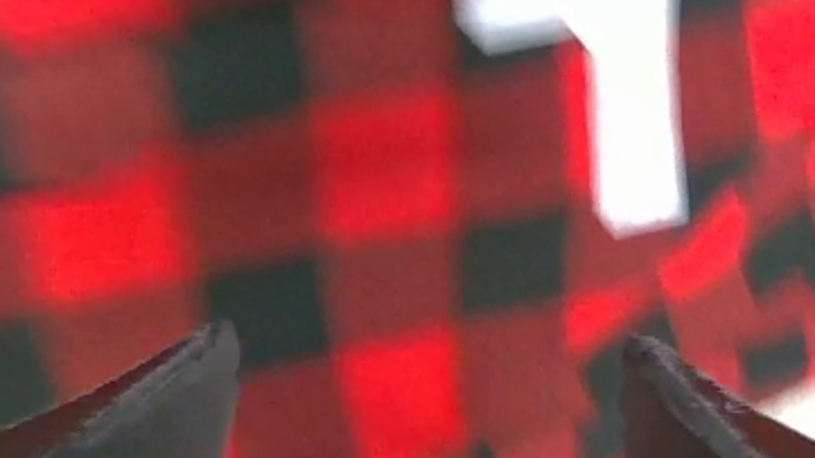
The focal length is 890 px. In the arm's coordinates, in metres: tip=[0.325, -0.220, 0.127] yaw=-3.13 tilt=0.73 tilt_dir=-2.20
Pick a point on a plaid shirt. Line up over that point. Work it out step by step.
Plaid shirt: at (107, 75)
Going straight down, the gripper lands at: (265, 207)
Offset right in the image ≈ -0.035 m
Offset up in the image ≈ 0.035 m
Image right, in the arm's axes = (cos(yaw), sin(yaw)) = (cos(-3.13), sin(-3.13)) = (-1.000, -0.012)
Image up, in the arm's axes = (-sin(yaw), cos(yaw)) = (0.012, -1.000)
Move = offset right * image right + offset up * image up = -0.035 * (-1.000, -0.012) + 0.035 * (0.012, -1.000) = (0.035, -0.035) m
Target = tip + move = (0.325, -0.220) + (0.035, -0.035) = (0.360, -0.255) m
Length of the move = sqrt(0.035^2 + (-0.035)^2) = 0.049 m
Lined up already (within 0.02 m)? 0.049 >= 0.02, so no
